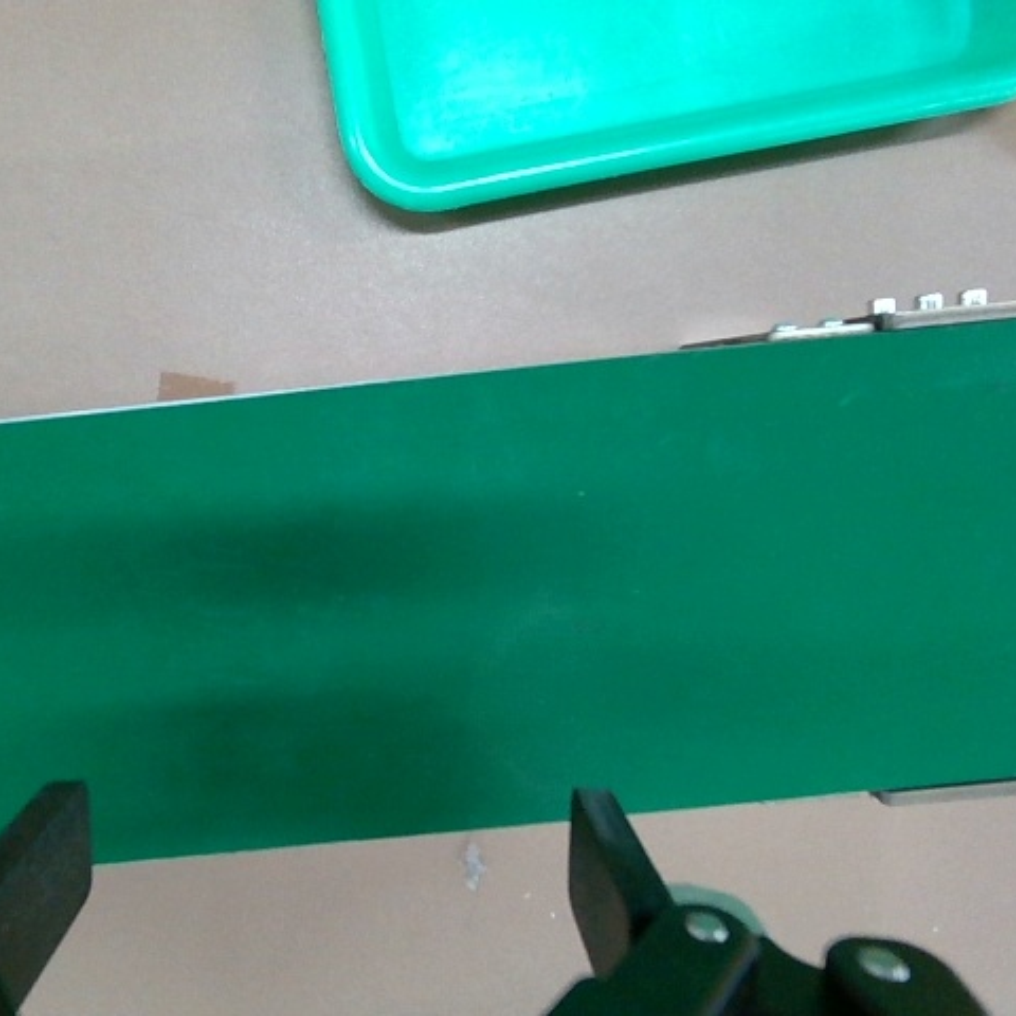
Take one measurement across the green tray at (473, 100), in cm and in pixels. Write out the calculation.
True size ≈ 22.1 cm
Edges: (337, 105), (981, 105)
Size in the image = 981 - 337 = 644 px
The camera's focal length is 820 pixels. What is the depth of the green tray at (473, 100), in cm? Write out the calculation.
Depth = focal length · true size / size in the image = 820 · 22.1 / 644 = 28.1 cm
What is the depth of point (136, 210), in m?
0.31
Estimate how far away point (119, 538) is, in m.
0.25
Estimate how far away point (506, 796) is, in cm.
26.5
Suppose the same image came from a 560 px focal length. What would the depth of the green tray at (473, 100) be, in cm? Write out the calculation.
Depth = focal length · true size / size in the image = 560 · 22.1 / 644 = 19.2 cm
